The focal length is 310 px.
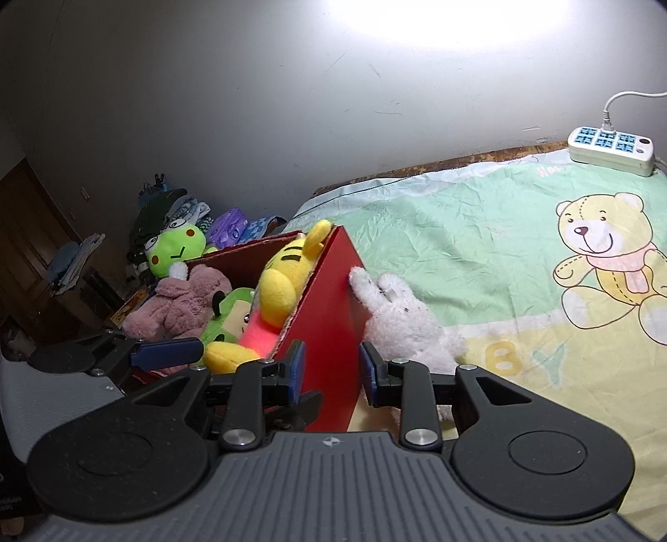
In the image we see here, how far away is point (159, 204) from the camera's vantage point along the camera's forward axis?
2.738 ft

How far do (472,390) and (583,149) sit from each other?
54.1cm

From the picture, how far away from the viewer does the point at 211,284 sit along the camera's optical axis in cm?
37.7

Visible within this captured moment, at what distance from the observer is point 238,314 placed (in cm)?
35.5

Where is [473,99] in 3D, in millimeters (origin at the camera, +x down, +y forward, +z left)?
(-342, 506, -280)

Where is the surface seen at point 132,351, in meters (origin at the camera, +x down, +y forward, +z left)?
(0.049, 0.155, 0.121)

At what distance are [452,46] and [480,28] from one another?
0.071m

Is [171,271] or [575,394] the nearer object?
[575,394]

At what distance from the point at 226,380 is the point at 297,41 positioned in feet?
2.293

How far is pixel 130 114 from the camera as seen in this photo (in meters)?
0.851

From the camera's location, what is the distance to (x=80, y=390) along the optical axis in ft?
0.320

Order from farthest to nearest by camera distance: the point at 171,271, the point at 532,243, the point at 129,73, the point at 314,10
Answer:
1. the point at 129,73
2. the point at 314,10
3. the point at 171,271
4. the point at 532,243

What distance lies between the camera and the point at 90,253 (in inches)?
42.37

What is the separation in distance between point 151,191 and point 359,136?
2.798 ft

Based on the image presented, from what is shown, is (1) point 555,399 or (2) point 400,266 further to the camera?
(2) point 400,266

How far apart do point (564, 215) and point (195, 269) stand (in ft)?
1.710

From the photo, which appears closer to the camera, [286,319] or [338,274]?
[286,319]

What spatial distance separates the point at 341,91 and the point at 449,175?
30.2cm

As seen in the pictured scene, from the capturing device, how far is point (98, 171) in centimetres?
119.4

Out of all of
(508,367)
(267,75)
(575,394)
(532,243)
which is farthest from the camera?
(267,75)

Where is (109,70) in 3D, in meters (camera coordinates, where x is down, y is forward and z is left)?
(-0.715, 0.717, 0.798)

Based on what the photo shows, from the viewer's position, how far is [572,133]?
1.348 feet

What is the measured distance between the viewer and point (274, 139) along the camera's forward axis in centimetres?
75.8
